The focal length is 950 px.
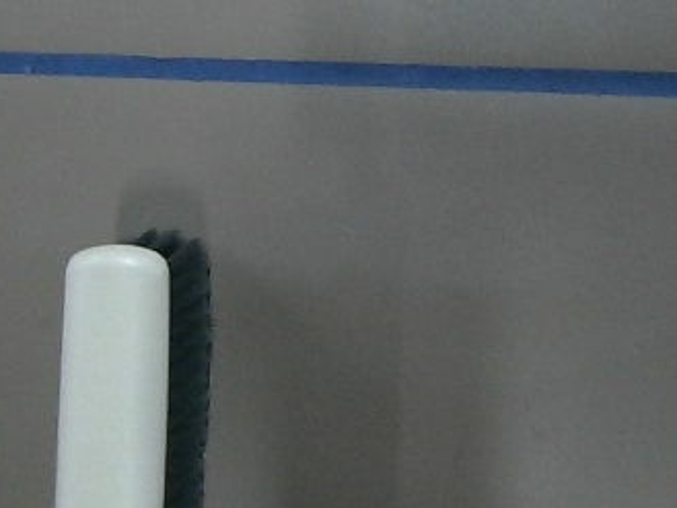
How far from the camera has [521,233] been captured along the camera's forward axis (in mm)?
373

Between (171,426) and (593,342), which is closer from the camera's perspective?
(593,342)

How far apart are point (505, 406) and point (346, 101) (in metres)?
0.136

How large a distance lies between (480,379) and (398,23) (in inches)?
5.76

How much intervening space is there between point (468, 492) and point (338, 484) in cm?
5.1

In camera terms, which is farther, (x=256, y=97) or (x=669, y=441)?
(x=256, y=97)

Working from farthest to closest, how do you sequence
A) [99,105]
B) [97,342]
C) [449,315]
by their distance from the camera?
[99,105], [449,315], [97,342]

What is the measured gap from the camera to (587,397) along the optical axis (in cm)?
36.9

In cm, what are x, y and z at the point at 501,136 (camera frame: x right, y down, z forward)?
(6.5, -4.7, 37.4)

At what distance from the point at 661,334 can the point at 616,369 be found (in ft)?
0.071

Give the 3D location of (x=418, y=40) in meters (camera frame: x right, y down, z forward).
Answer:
(0.033, -0.087, 0.380)

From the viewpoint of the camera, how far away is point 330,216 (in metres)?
0.387

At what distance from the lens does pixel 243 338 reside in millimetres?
395

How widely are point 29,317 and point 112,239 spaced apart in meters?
0.049

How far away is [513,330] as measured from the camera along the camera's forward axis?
37.4 centimetres

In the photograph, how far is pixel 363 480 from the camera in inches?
15.20

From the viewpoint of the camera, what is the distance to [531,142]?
371 mm

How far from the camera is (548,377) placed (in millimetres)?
372

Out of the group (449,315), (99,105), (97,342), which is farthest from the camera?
(99,105)

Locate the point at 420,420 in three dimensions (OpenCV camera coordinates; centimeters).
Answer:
(3.3, 6.5, 38.1)

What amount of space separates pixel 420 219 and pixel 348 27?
8.4 centimetres

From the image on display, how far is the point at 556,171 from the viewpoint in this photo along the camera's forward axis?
0.370 m
